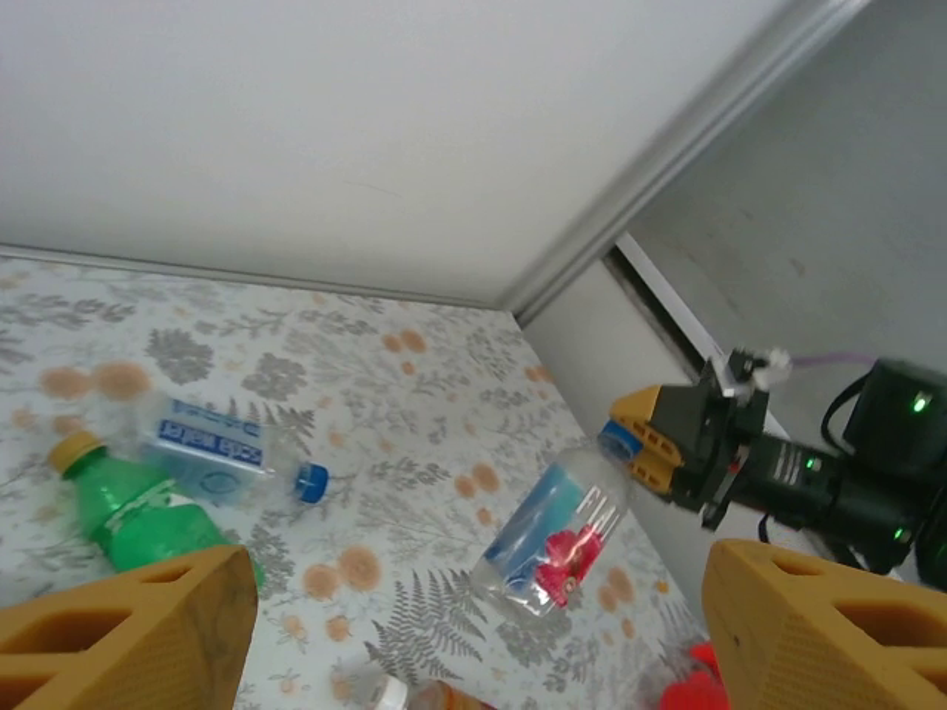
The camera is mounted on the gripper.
What's the grasp width for the blue-capped bottle seen at (543, 550)? Round it.
about 6cm
What depth does the camera see the blue-capped bottle seen at (543, 550) at? Round it.
about 37cm
please estimate depth for the green bottle seen at (136, 516)
Round it.
about 36cm
Tell me the actual length of the blue-capped bottle seen at (543, 550). Round it.
about 16cm
